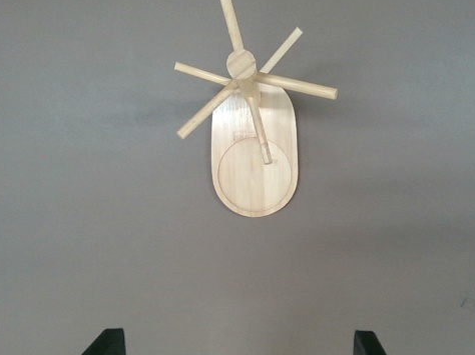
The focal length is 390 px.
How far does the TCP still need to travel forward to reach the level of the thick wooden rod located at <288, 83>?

248 mm.

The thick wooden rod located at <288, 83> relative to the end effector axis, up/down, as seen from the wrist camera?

168 mm up.

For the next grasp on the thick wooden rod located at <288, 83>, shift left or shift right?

Right.

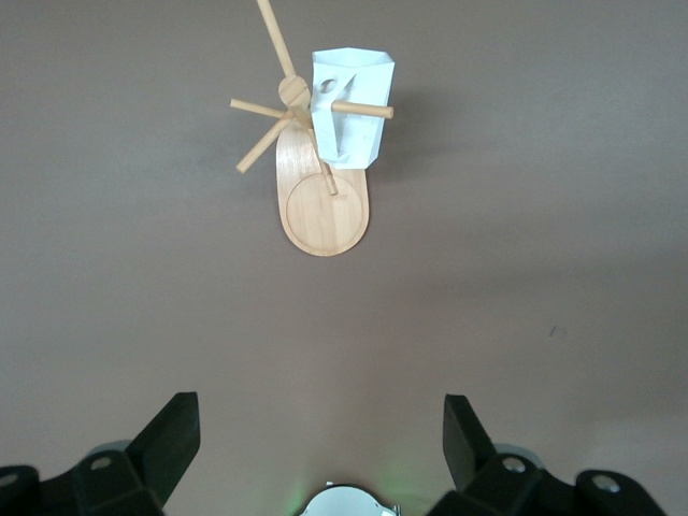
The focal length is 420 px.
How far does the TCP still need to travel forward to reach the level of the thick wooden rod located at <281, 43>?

243 mm.

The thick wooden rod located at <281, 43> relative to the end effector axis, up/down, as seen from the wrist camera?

246 mm up.

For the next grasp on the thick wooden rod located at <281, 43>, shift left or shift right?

Left.

